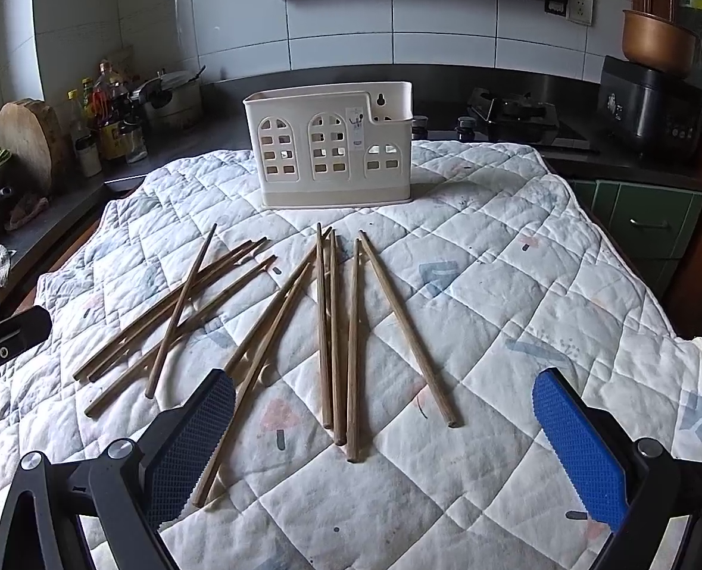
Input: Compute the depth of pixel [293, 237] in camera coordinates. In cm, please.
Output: Its depth is about 40.3cm.
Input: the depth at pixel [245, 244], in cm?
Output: Roughly 39.1cm.
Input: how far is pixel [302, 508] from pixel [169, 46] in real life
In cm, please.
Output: roughly 138.5cm
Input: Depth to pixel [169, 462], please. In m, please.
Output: Depth: 0.071m.
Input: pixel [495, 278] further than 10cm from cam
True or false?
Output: True
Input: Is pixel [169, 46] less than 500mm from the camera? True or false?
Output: False
